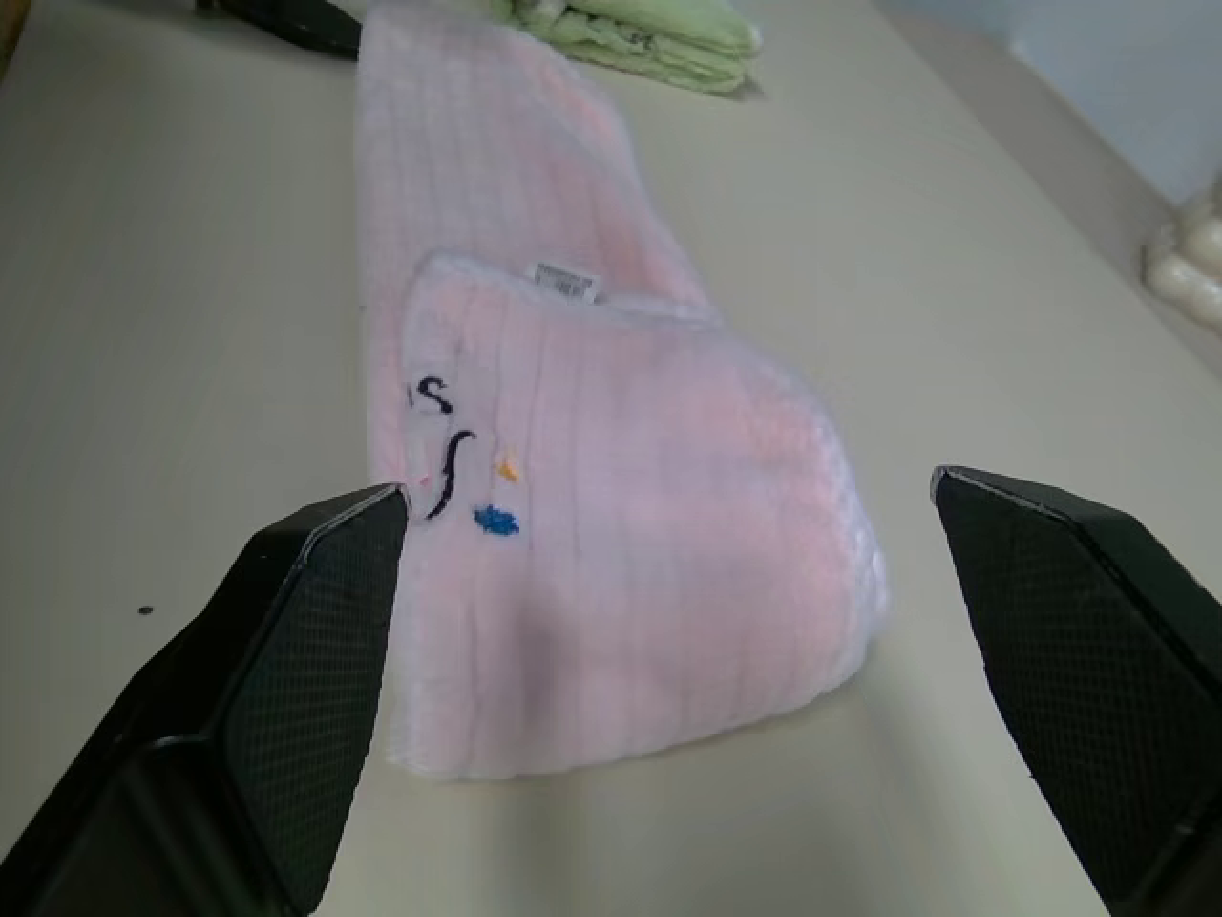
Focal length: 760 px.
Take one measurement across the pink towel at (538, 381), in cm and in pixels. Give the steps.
Actual size ~ 12.3 cm
Edges: (367, 395), (776, 364)
Size in pixels = sqrt((776 - 367)**2 + (395 - 364)**2) = 410 px
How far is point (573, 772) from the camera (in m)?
0.173
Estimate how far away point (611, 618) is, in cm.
18.5
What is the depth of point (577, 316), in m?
0.237
